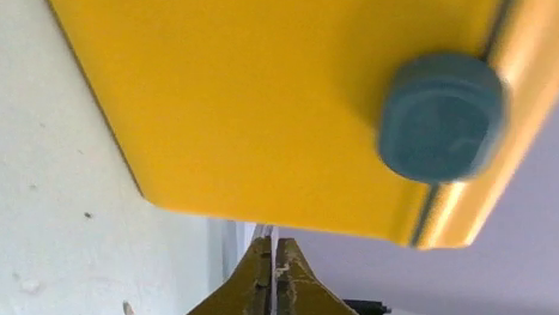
Prompt: What about the yellow case at pixel x=248, y=8, within 0.1 m of the jaw tips?
A. No B. Yes
Response: B.

